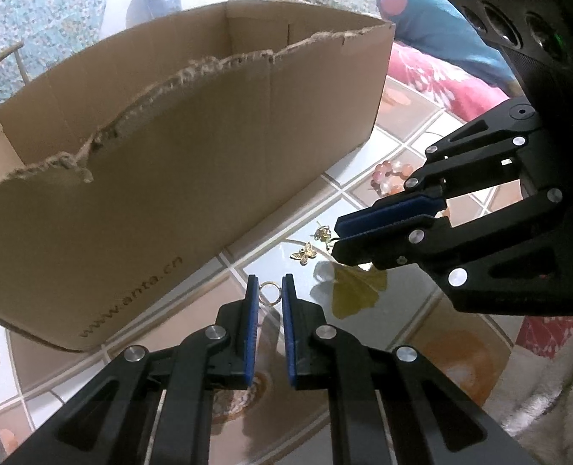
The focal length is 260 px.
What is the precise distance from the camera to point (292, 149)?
0.144 meters

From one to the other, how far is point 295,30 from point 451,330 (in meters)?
0.283

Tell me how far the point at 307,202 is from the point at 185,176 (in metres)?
0.103

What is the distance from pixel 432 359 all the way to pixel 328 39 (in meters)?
0.182

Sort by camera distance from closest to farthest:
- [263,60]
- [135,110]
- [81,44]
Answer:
1. [135,110]
2. [263,60]
3. [81,44]

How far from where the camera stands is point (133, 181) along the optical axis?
0.078m

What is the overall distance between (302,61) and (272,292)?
122mm

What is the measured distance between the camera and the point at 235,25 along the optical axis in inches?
9.35

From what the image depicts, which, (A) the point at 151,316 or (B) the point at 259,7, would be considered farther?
(B) the point at 259,7

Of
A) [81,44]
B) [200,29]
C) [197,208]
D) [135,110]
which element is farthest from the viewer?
[81,44]

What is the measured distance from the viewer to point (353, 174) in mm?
202

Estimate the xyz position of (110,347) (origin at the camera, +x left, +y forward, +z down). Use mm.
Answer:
(103, 119, 71)

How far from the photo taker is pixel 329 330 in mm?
81

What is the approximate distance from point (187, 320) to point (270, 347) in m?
0.049

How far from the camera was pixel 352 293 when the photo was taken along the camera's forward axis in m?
0.147

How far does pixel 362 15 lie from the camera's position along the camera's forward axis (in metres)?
0.149

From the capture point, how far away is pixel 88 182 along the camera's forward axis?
0.208 ft

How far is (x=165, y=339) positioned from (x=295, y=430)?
0.085m

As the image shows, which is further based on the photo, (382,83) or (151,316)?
(382,83)

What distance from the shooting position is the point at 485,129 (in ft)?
0.344

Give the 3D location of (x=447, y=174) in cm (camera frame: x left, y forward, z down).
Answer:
(-7.9, 10.8, -2.7)

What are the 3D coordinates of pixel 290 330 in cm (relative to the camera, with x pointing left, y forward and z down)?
(-0.2, 8.7, 3.4)
